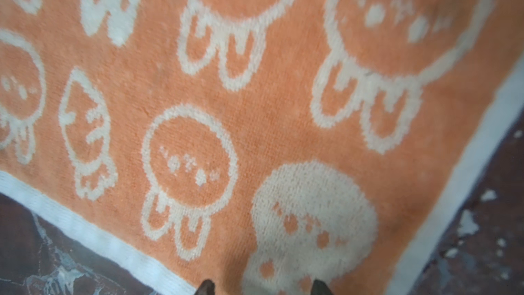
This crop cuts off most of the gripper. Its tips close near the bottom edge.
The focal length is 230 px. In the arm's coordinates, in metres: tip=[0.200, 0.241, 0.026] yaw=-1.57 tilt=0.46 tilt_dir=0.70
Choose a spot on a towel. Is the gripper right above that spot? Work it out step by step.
Towel: pixel (248, 115)
Spot straight below the gripper: (265, 273)
Error right in the picture ≈ -0.006 m
Error up in the picture ≈ 0.066 m
Picture right, in the arm's axes = (cos(yaw), sin(yaw)) = (cos(-1.57), sin(-1.57)) = (0.001, -1.000)
Picture up, in the arm's axes = (-sin(yaw), cos(yaw)) = (1.000, 0.001)
Move = error right · picture right + error up · picture up = -0.006 · (0.001, -1.000) + 0.066 · (1.000, 0.001) = (0.066, 0.006) m
New position = tip + move = (0.200, 0.241) + (0.066, 0.006) = (0.266, 0.247) m
Length of the move = √(0.066² + 0.006²) = 0.066 m
Lined up (within 0.02 m)? 0.066 ≥ 0.02, so no
